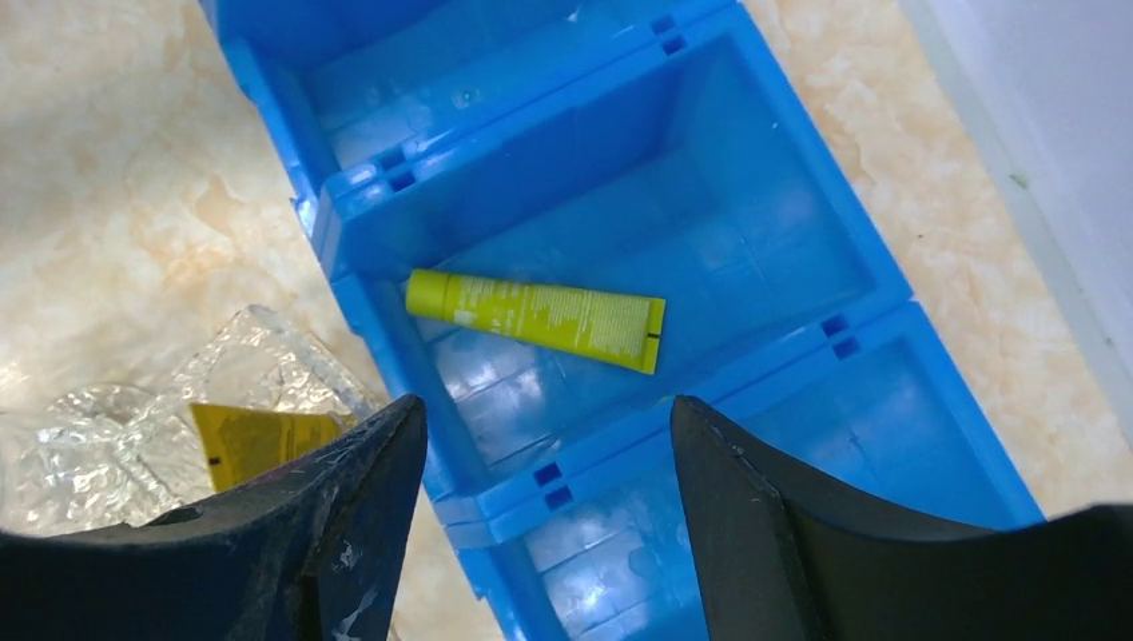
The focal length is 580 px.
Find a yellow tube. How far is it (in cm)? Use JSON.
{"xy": [600, 326], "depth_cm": 33.6}
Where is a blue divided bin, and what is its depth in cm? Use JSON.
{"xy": [655, 186], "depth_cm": 35.9}
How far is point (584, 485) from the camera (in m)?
0.236
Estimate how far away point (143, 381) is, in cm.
36.0
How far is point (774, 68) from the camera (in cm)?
25.1
